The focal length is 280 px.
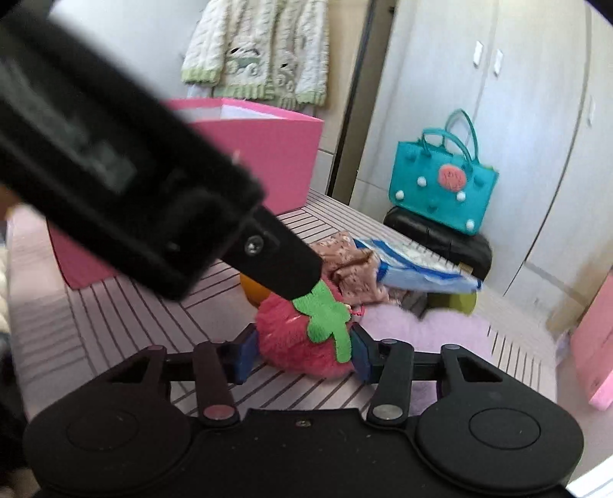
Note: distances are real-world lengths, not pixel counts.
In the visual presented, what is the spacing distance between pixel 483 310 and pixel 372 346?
0.705 ft

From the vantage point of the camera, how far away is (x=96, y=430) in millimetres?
42

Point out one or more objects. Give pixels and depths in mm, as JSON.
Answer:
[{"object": "red plush strawberry", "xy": [303, 341], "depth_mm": 131}]

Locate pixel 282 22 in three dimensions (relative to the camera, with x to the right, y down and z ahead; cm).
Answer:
(-7.1, -89.4, 76.0)

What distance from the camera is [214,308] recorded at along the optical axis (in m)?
0.190

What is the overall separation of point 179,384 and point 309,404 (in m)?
0.072

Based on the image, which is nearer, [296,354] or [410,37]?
[296,354]

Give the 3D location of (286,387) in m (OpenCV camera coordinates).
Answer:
(-0.009, 0.068, 0.152)

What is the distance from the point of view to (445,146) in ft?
2.600

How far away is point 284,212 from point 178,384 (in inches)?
9.24

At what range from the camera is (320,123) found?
0.952 ft

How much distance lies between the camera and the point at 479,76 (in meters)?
0.627

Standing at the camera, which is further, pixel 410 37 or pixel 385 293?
pixel 410 37

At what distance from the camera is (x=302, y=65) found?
91.2 centimetres

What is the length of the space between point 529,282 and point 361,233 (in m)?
0.863

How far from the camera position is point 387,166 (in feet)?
3.125

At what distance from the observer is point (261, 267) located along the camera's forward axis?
0.232ft

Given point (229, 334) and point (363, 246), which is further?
point (363, 246)
